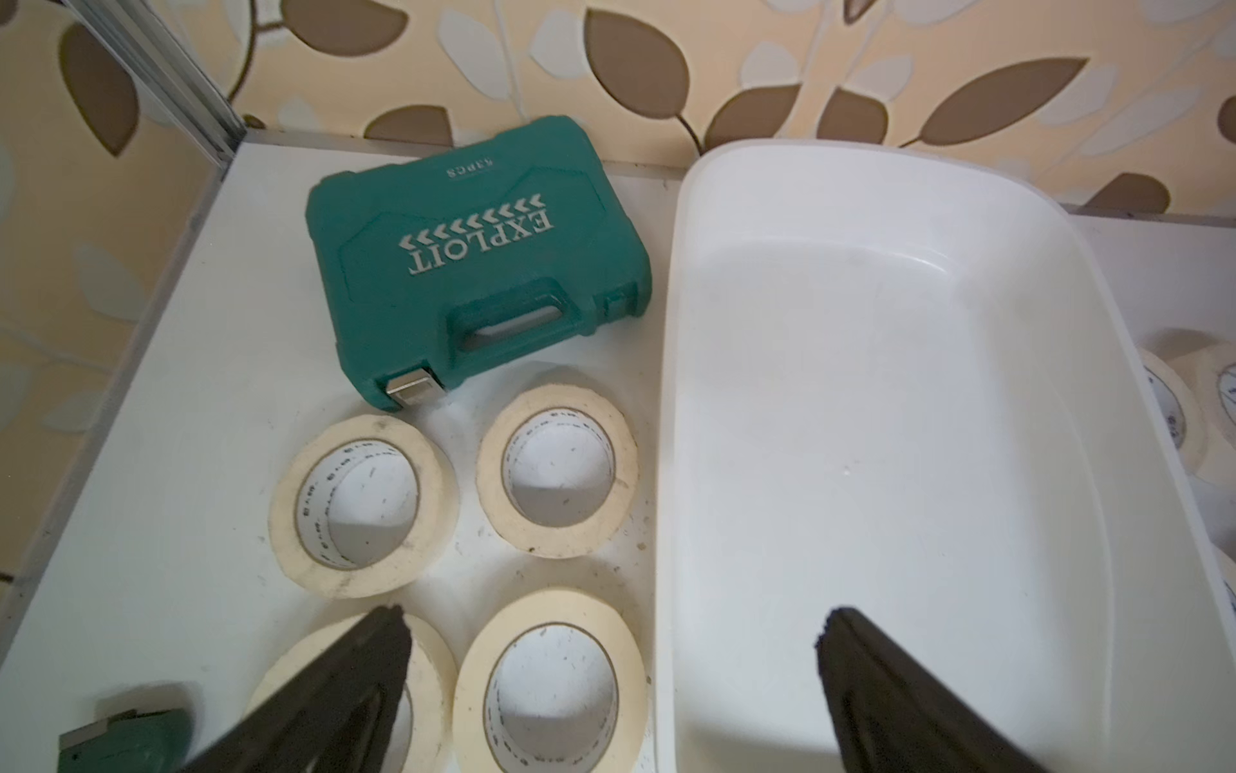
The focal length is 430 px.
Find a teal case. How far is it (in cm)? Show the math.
Position in the image: (468, 268)
Edge pixels: (328, 306), (617, 198)
Apparent size = sqrt((617 - 328)^2 + (306 - 198)^2) = 309 px
Physical size: about 23.7 cm
Distance = focal length * physical size / apparent size = 430 * 23.7 / 309 = 33.0 cm
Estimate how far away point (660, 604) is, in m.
0.228
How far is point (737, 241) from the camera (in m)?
0.417
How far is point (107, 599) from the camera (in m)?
0.292
